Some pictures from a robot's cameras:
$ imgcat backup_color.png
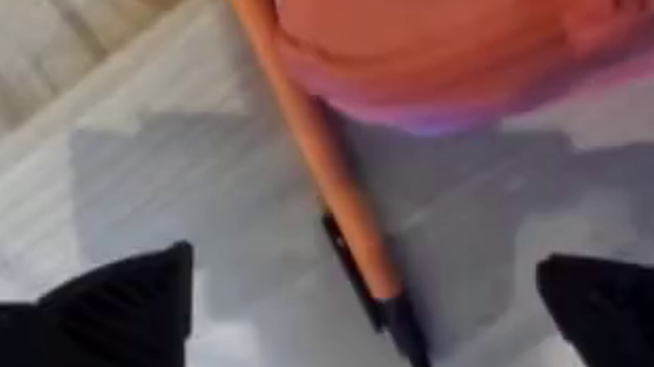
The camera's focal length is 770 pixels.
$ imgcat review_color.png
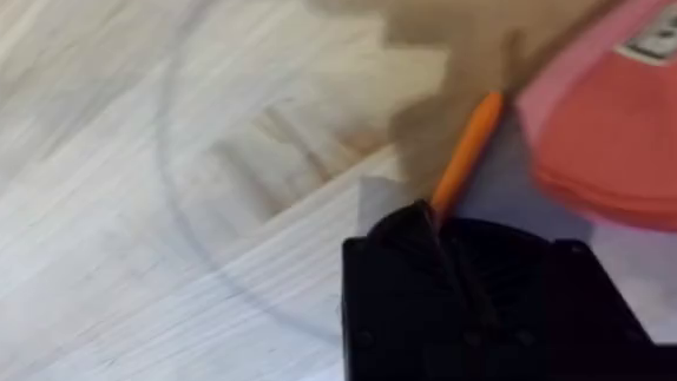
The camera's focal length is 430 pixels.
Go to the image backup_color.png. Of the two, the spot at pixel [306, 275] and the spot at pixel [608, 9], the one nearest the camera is the spot at pixel [608, 9].
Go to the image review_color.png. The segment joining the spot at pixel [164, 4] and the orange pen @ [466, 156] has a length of fifteen centimetres.
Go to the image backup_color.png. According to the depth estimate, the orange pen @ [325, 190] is twenty-three centimetres from the camera.
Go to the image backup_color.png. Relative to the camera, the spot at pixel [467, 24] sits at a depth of fourteen centimetres.
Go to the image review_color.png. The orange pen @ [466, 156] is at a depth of nineteen centimetres.
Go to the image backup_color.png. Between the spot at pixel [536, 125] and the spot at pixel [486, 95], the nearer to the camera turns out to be the spot at pixel [486, 95].
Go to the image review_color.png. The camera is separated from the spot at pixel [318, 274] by twenty-three centimetres.
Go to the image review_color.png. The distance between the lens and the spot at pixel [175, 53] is twenty centimetres.
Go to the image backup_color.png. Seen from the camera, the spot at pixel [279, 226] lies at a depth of twenty-four centimetres.
